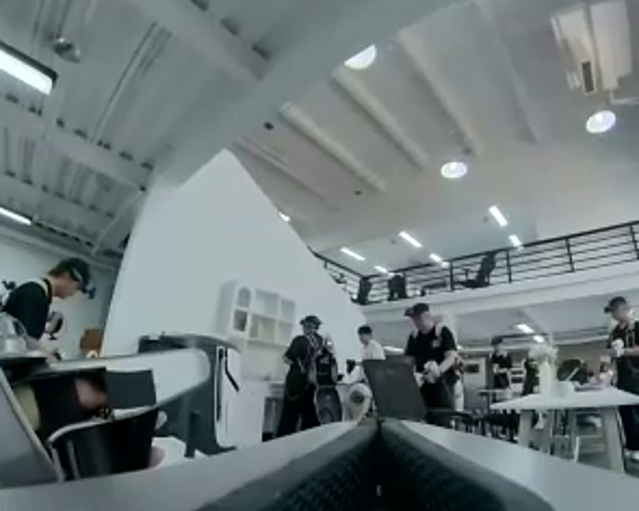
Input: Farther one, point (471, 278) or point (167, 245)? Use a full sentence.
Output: Given point (471, 278) and point (167, 245), the farther one from the lens is point (471, 278).
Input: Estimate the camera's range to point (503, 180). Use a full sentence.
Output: Point (503, 180) lies at roughly 5.70 meters from the camera.
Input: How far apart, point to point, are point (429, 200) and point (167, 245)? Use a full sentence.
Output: The segment joining point (429, 200) and point (167, 245) has a length of 5.43 meters.
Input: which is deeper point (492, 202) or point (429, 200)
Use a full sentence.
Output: Of point (492, 202) and point (429, 200), the camera is farther from point (429, 200).
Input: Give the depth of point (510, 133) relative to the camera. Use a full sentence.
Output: Along the camera's viewing axis, point (510, 133) is 5.34 meters out.
